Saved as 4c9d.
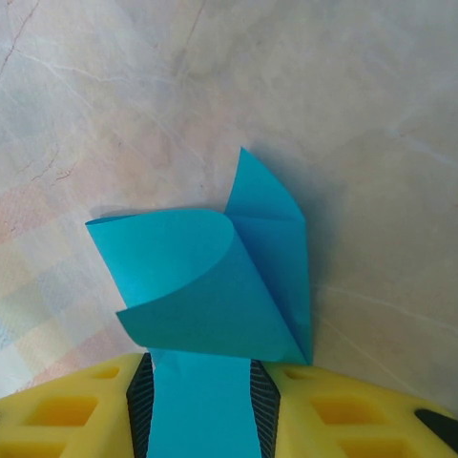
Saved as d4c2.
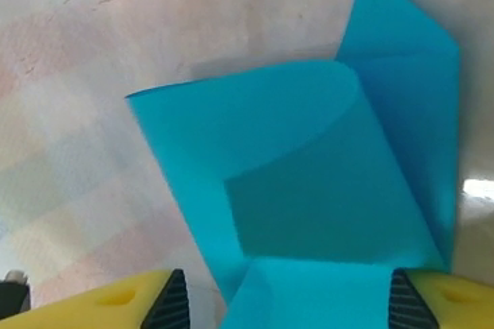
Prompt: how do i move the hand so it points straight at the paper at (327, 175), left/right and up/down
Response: 7mm to the right; 20mm up

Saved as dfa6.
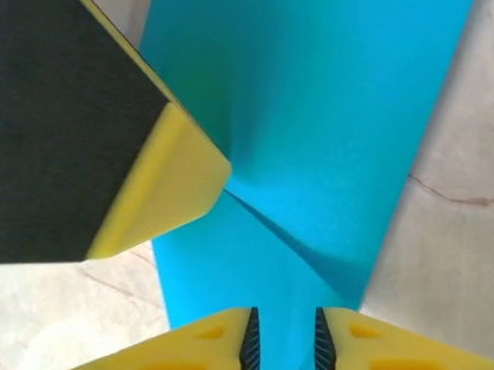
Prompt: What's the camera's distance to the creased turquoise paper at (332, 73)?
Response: 117mm

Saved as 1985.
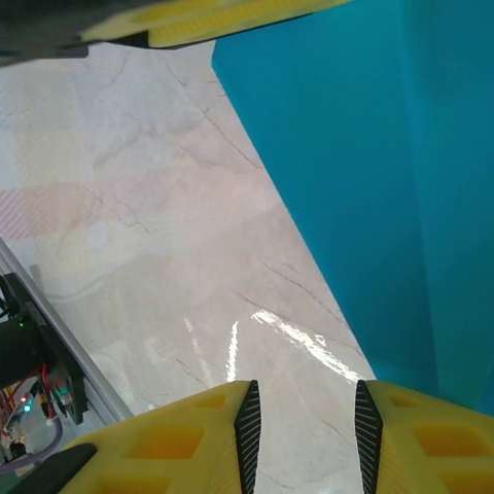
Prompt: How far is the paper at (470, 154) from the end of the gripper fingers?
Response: 64mm

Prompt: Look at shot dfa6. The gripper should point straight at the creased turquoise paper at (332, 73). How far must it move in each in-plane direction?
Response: 12mm to the right; 40mm up

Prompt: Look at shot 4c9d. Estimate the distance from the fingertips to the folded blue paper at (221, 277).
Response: 31mm

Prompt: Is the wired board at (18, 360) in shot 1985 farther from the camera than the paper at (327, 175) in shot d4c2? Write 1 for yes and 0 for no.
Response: 1

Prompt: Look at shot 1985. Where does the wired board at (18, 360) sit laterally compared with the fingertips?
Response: 270mm to the left

